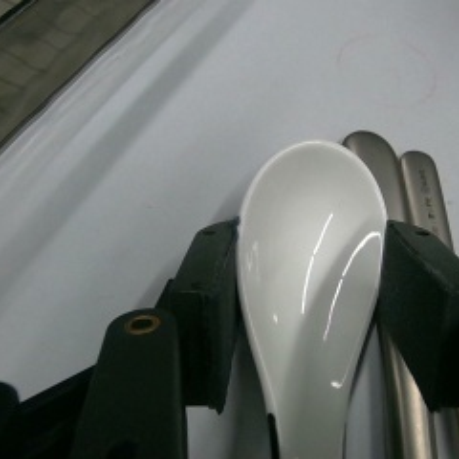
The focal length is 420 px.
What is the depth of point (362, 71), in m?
0.16
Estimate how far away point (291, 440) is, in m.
0.08
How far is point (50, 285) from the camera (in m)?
0.11
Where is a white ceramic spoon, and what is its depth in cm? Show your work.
Pixel: (312, 207)
Endpoints: (240, 295), (373, 305)
Size in pixels = √((373 − 240)² + (305 − 295)²) = 133 px
Actual size ≈ 3.1 cm
Depth = focal length × actual size ÷ size in pixels = 420 × 3.1 ÷ 133 = 9.8 cm
